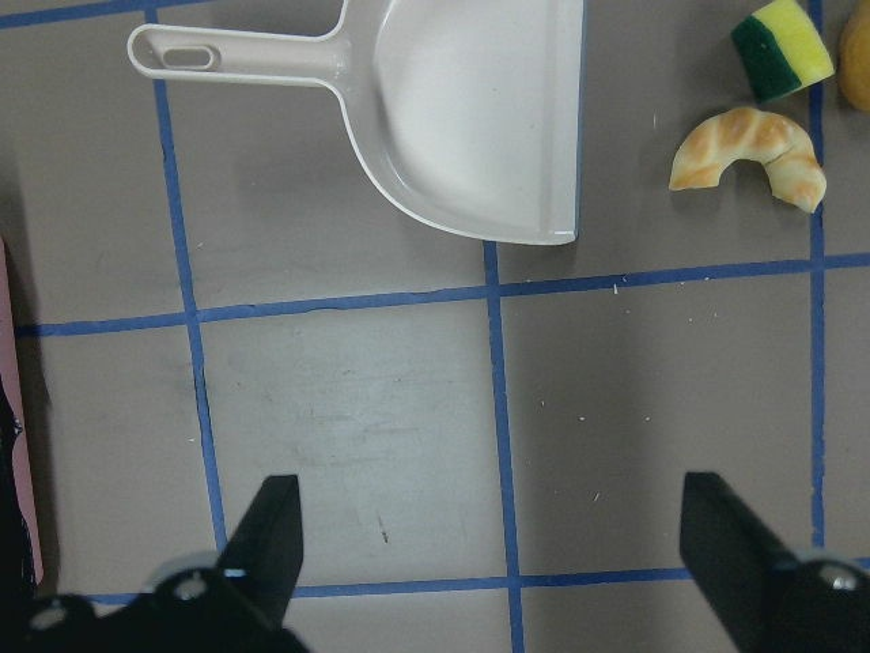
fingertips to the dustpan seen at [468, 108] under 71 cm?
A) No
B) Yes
B) Yes
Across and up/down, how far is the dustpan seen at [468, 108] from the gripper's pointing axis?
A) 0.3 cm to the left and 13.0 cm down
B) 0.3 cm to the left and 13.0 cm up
B) 0.3 cm to the left and 13.0 cm up
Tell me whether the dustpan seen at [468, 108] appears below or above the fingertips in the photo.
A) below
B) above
B) above
